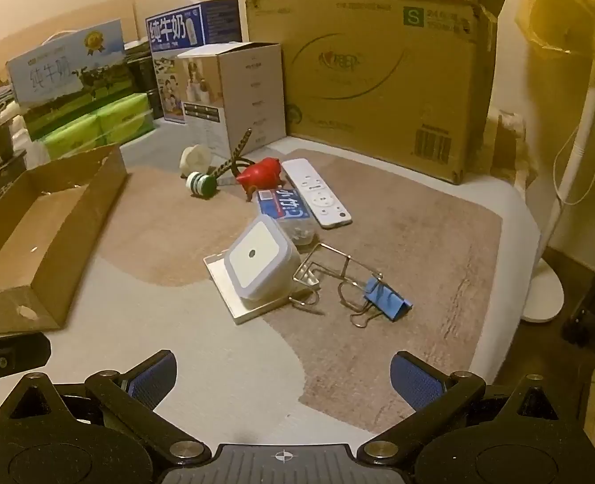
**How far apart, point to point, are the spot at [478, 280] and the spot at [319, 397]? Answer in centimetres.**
20.7 cm

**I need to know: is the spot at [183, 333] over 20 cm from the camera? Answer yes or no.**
Yes

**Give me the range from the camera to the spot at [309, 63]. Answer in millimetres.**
488 mm

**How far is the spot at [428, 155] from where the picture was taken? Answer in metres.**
0.458 m

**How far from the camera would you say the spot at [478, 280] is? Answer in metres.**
0.309 m

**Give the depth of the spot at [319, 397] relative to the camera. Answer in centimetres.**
22.6 cm

